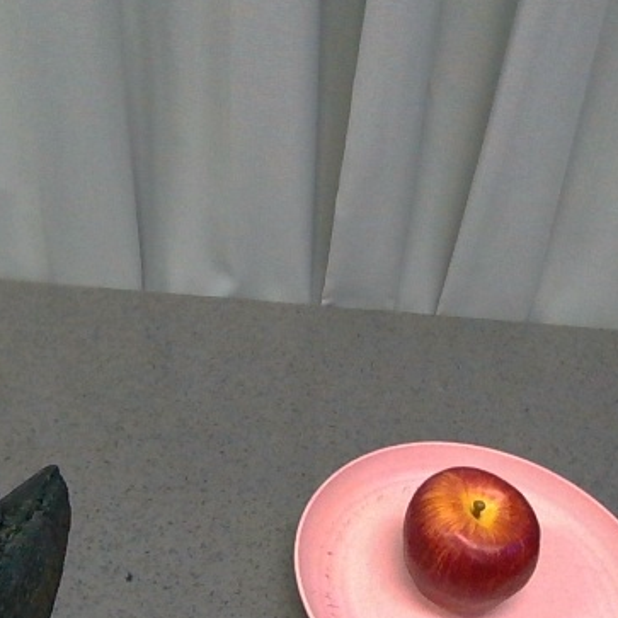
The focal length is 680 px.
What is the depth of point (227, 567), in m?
0.441
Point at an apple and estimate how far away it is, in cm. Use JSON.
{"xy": [472, 528], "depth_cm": 38.1}
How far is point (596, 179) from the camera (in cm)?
65.8
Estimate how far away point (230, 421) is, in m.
0.569
